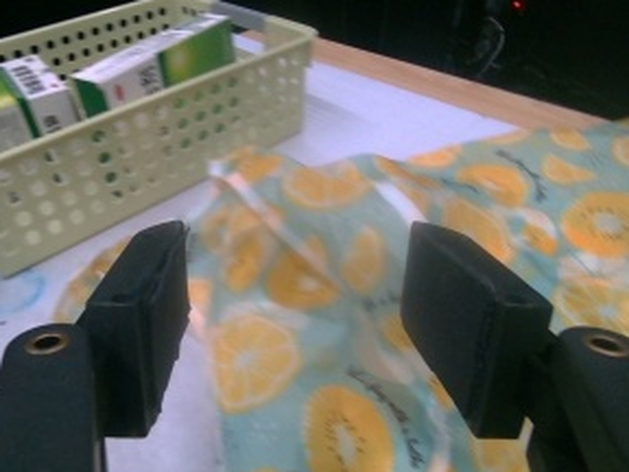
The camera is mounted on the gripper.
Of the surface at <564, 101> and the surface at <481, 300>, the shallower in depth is the surface at <481, 300>.
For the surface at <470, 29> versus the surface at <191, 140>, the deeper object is the surface at <470, 29>.
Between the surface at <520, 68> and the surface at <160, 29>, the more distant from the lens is the surface at <520, 68>.
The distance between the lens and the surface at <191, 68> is 341 mm.
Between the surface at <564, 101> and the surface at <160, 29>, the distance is 1653 mm.
